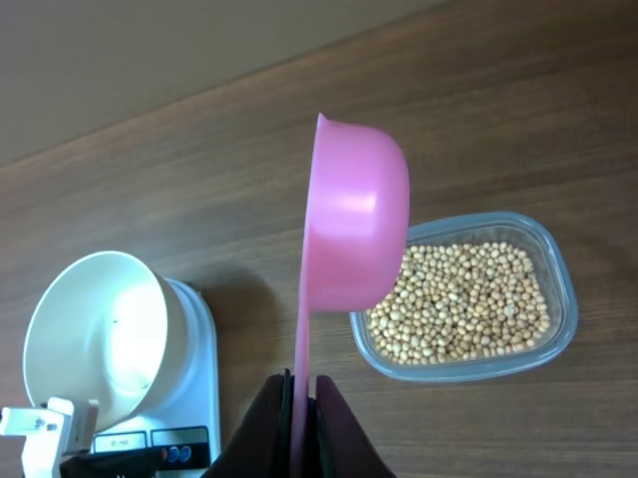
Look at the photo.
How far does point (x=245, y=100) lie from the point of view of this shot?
21.8 inches.

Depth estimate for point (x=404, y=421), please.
14.9 inches.

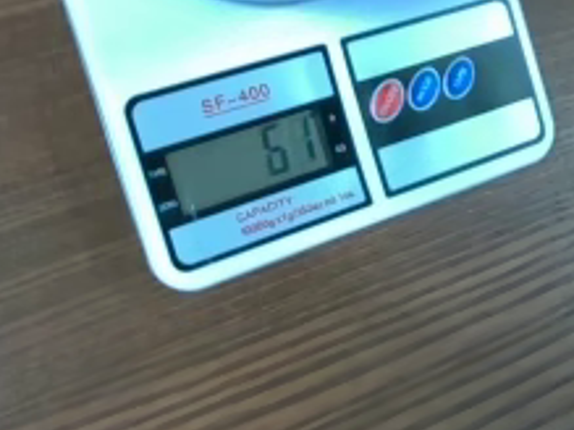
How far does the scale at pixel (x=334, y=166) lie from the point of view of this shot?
11.0 inches.

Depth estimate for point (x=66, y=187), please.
10.9 inches.

